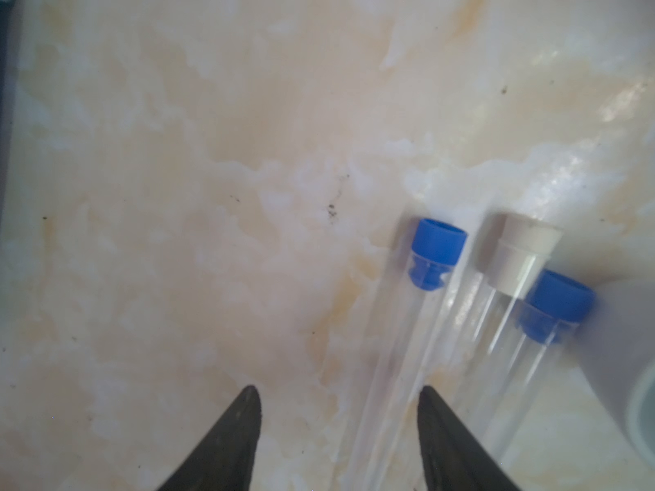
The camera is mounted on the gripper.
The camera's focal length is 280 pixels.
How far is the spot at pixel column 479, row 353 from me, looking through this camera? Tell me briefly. 0.104 m or so.
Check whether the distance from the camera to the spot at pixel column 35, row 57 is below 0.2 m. yes
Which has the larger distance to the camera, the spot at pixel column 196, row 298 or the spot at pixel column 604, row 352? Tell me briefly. the spot at pixel column 196, row 298
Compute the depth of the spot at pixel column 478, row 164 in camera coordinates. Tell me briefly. 0.088 m from the camera.
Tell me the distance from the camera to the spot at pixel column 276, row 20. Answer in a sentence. That's 0.088 m.
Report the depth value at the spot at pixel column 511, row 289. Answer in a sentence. It's 0.086 m away.
